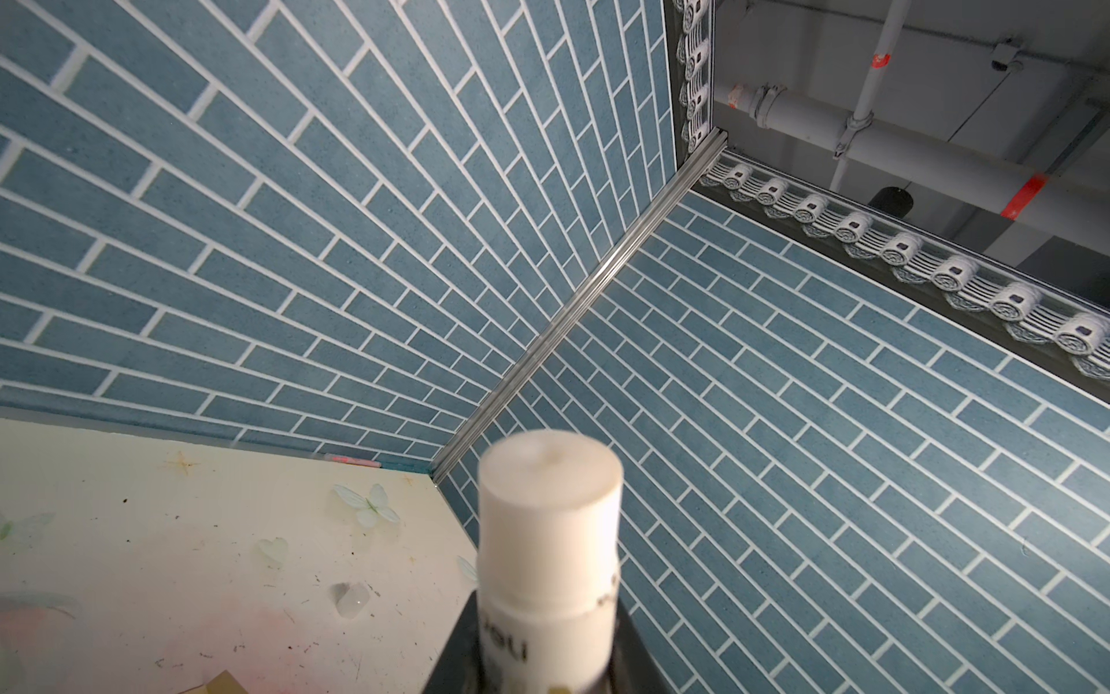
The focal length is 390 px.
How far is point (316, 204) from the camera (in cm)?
43.7
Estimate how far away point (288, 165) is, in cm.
40.1
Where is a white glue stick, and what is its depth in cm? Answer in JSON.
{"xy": [541, 519], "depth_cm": 5.4}
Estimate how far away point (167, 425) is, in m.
0.478
